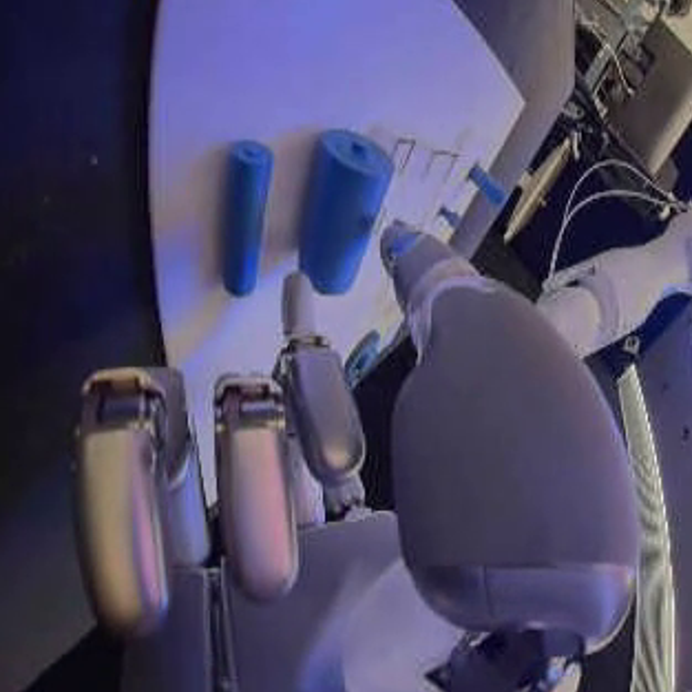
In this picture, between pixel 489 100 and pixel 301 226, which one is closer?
pixel 301 226

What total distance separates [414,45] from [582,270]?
1.341ft

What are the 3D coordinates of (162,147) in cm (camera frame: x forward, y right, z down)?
(7.3, -5.6, -4.8)

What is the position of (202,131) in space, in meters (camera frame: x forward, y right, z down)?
(0.080, -0.047, -0.054)

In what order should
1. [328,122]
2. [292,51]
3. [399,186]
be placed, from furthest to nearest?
[399,186] > [328,122] > [292,51]

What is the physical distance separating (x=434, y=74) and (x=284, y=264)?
4.78 inches

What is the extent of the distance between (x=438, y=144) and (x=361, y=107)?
9.7 centimetres

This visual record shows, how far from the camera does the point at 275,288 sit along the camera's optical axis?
161mm

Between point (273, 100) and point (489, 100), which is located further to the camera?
point (489, 100)

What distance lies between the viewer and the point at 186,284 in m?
0.113

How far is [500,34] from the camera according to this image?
0.149 metres

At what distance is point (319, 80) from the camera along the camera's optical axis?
97 mm

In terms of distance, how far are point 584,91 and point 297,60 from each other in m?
0.915

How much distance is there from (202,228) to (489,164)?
0.345 meters

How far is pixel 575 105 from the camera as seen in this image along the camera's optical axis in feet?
1.869

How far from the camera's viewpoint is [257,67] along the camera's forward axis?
78 mm

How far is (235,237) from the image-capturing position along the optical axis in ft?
0.338

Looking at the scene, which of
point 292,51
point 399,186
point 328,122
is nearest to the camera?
point 292,51

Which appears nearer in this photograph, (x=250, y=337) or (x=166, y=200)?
(x=166, y=200)

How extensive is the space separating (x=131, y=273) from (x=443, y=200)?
0.254 meters

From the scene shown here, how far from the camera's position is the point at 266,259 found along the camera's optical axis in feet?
0.467

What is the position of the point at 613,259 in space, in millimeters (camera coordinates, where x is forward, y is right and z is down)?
(335, 412, -109)

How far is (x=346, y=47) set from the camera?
0.093 meters
